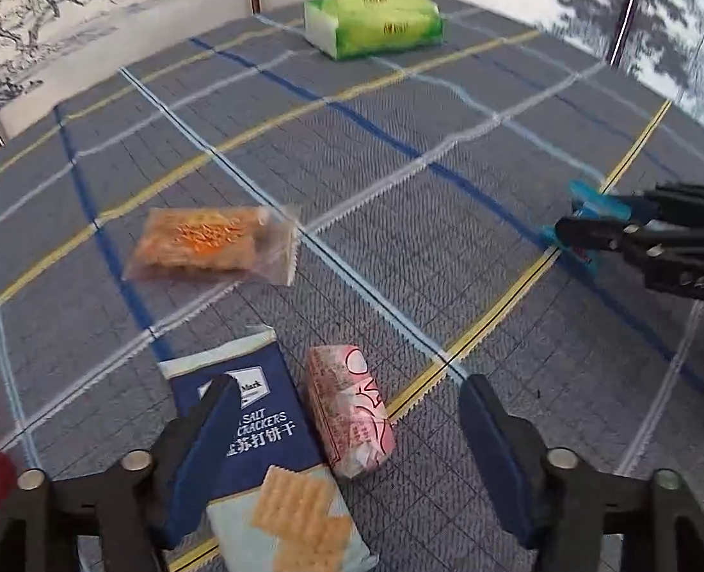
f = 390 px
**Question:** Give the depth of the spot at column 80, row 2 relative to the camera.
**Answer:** Approx. 36 centimetres

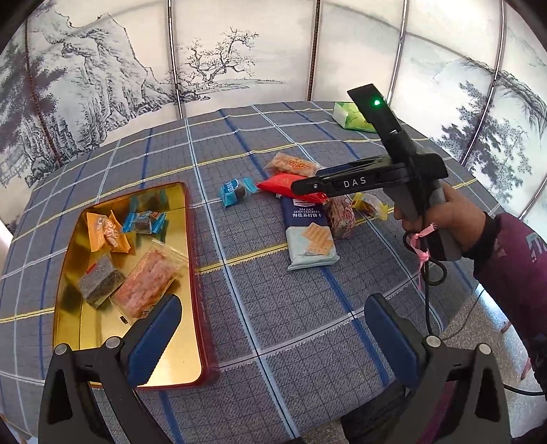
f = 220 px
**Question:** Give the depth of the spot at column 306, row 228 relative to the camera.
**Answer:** Approx. 26 centimetres

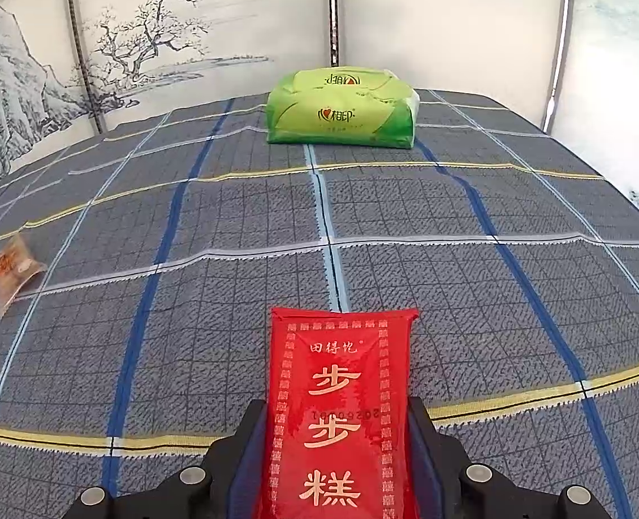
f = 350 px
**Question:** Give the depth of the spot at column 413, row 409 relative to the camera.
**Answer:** Approx. 10 centimetres

